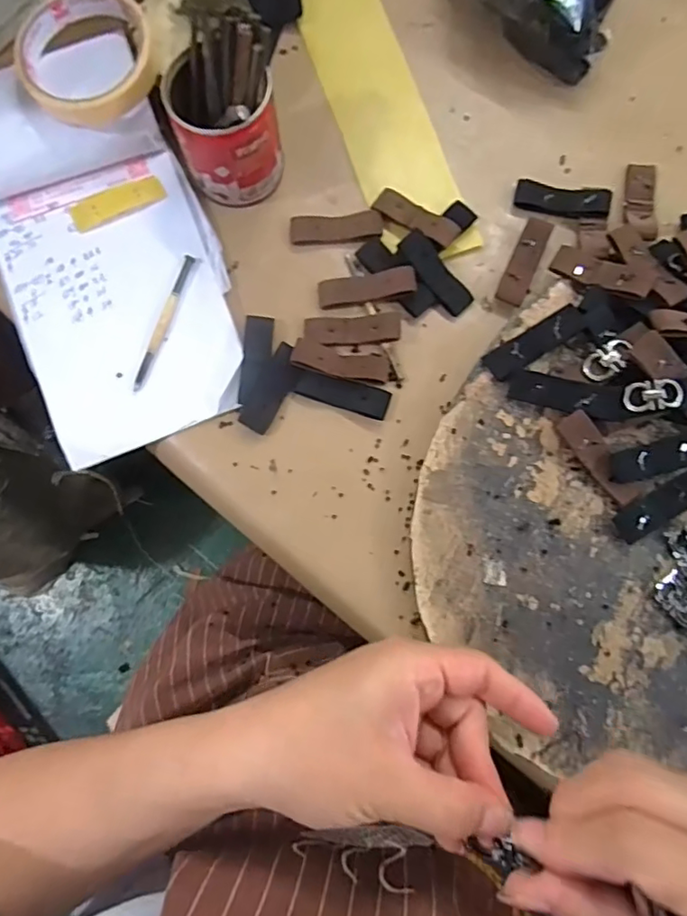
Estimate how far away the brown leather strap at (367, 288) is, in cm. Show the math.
Opposite edges: (317, 298), (416, 280)
Real span parallel to the image plane ≈ 6.7 cm
Apparent span = √((416 - 317)² + (298 - 280)²) = 101 px
Focal length ≈ 550 px
Depth = focal length × real span / apparent span = 550 × 6.7 / 101 = 36.5 cm
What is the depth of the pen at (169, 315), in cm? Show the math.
Opposite edges: (192, 256), (136, 391)
Real span parallel to the image plane ≈ 9.7 cm
Apparent span = √((192 - 136)² + (391 - 256)²) = 146 px
Depth = focal length × real span / apparent span = 550 × 9.7 / 146 = 36.5 cm
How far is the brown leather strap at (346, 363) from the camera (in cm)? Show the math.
Opposite edges: (292, 351), (389, 373)
Real span parallel to the image plane ≈ 6.5 cm
Apparent span = √((389 - 292)² + (373 - 351)²) = 99 px
Depth = focal length × real span / apparent span = 550 × 6.5 / 99 = 36.1 cm
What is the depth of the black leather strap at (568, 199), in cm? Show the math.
Opposite edges: (513, 194), (611, 206)
Real span parallel to the image plane ≈ 6.8 cm
Apparent span = √((611 - 513)² + (206 - 194)²) = 99 px
Depth = focal length × real span / apparent span = 550 × 6.8 / 99 = 37.8 cm
